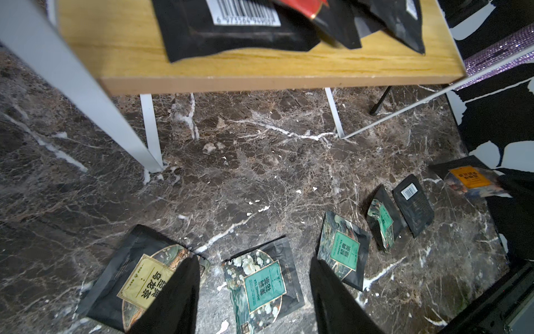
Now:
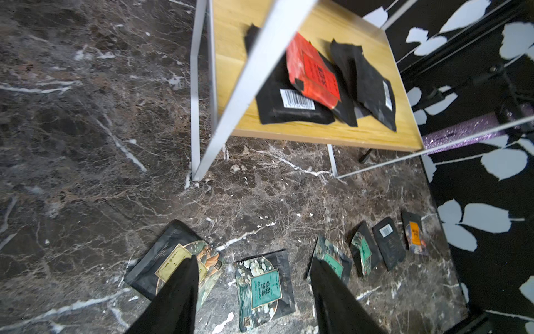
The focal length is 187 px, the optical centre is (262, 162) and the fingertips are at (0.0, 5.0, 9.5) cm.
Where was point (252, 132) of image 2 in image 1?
[154, 80]
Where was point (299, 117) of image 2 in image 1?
[251, 42]
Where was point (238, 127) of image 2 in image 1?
[115, 73]
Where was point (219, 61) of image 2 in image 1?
out of view
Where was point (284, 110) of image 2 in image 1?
[216, 30]
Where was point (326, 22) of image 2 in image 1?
out of view
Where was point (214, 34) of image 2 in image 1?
out of view
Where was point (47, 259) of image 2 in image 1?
out of view
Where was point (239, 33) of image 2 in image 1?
out of view
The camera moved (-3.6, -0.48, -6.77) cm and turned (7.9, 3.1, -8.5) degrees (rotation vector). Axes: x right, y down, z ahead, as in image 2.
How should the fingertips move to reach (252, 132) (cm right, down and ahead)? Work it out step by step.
Same point in image 1: (154, 80)
Lens distortion: small
Corrected for the turn = (154, 80) rotated by (-7.9, -3.1, 8.5) degrees = (158, 92)
Disparity in x = 158 - 252 = -94 px
Pixels from centre = 158 - 262 = -104 px
Depth = (focal length * move right - pixels from centre * move ahead) / disparity = (187 * (-3.6) - (-104) * (-6.77)) / (-94) = (-673.2 - 704.08) / (-94) = -1377.28 / (-94) = 14.7 cm
Right of the camera ≈ -0.7 cm
Down from the camera ≈ -2.2 cm
From the fingertips = (right, down, depth) - fingertips = (-0.7, -2.2, 14.7) - (0.0, 5.0, 9.5) = (-0.7, -7.2, 5.2) cm
If I closed now, would that point be between the fingertips? no
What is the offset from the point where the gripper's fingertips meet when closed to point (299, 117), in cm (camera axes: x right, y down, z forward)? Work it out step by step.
Same point in image 1: (251, 42)
Lens distortion: small
Corrected for the turn = (251, 42) rotated by (-7.9, -3.1, 8.5) degrees = (257, 74)
Disparity in y = 74 - 117 = -43 px
Pixels from centre = 74 - 162 = -88 px
Depth = (focal length * move down - pixels from centre * move ahead) / disparity = (187 * (-0.48) - (-88) * (-6.77)) / (-43) = (-89.76 - 595.76) / (-43) = -685.52 / (-43) = 15.9 cm
Right of the camera ≈ 3.2 cm
Down from the camera ≈ -3.6 cm
From the fingertips = (right, down, depth) - fingertips = (3.2, -3.6, 15.9) - (0.0, 5.0, 9.5) = (3.2, -8.6, 6.4) cm
If I closed now, would that point be between the fingertips? no
